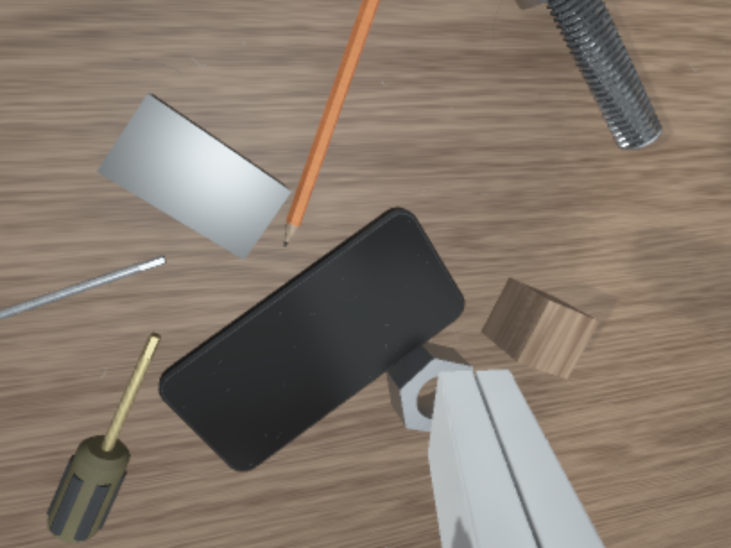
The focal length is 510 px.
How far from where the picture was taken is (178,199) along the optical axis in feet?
0.605

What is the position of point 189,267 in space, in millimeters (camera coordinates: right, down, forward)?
(-77, -3, 216)

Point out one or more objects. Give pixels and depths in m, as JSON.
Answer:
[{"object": "cube", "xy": [538, 328], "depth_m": 0.244}, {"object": "bolt", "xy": [588, 25], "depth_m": 0.211}, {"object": "pencil", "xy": [348, 65], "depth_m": 0.203}, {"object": "screwdriver", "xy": [97, 468], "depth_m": 0.209}, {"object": "phone", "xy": [314, 341], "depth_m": 0.238}, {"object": "block", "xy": [194, 176], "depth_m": 0.184}]

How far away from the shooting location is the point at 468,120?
0.235 meters

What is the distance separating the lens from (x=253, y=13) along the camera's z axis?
0.628 ft

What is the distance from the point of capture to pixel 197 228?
0.190 metres

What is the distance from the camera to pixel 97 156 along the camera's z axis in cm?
19.1

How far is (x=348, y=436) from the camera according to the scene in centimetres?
27.2

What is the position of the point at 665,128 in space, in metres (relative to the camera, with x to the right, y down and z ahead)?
(0.155, -0.077, 0.270)

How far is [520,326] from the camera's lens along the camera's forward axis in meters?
0.252

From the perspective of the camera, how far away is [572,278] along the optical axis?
28.3cm
